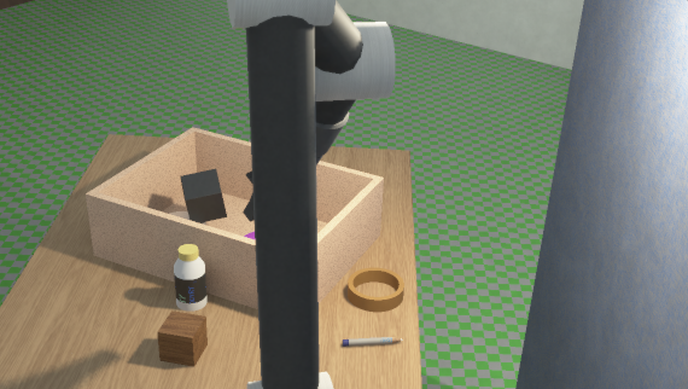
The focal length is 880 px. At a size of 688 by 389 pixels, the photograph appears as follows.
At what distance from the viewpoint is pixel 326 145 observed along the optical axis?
1.046 metres

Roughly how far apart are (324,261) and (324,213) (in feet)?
0.801

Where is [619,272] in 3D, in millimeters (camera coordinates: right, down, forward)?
(449, 126, 1408)

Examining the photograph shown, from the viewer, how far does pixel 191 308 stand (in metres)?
1.396

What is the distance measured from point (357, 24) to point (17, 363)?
714 mm

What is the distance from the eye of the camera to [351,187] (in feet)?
5.184

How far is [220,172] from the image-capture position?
170.5cm

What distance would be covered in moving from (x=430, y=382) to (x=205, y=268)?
1181 millimetres

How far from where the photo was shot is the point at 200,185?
1.530 metres

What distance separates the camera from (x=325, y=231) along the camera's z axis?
139.2 cm

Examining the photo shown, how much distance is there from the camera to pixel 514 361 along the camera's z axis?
2516 millimetres

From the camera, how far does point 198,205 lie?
1.524 meters

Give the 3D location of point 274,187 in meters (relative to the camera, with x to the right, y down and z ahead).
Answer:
(-0.069, -0.006, 0.882)

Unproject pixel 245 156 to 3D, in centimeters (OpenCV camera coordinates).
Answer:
(-18.3, -7.0, 165.9)

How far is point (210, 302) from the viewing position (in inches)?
55.89
